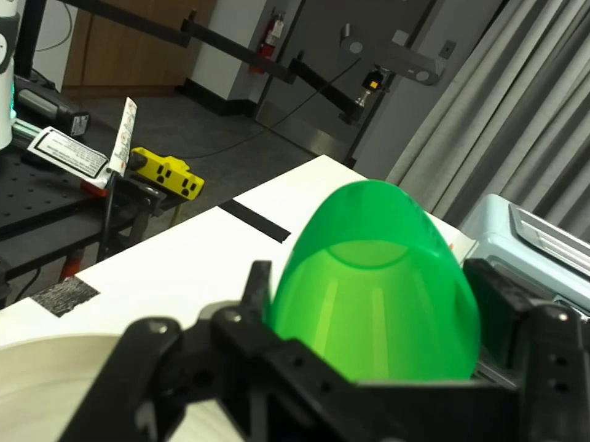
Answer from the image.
Operator: Say which is nearer to the lens: the surface at <346, 309> or the surface at <553, 103>. Return JSON.
Robot: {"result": "surface at <346, 309>"}
Operator: Say which is nearer to the lens: the surface at <573, 26> or the surface at <483, 264>. Return JSON.
Robot: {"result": "surface at <483, 264>"}
Operator: Say which is nearer to the lens: the surface at <239, 115> or the surface at <426, 21>. Return JSON.
Robot: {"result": "surface at <426, 21>"}
Operator: What's the camera depth reading for the surface at <174, 75> (metres)? Return JSON.
Robot: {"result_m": 3.58}
